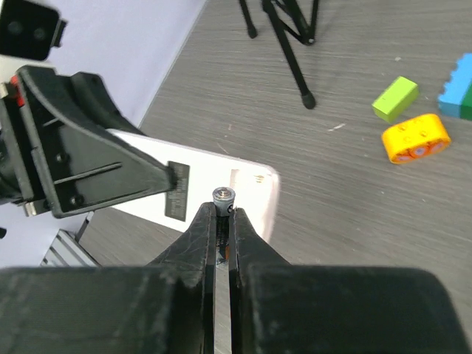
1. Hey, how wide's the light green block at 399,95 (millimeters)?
Around 33 millimeters
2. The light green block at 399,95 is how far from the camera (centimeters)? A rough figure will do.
Around 39 centimeters
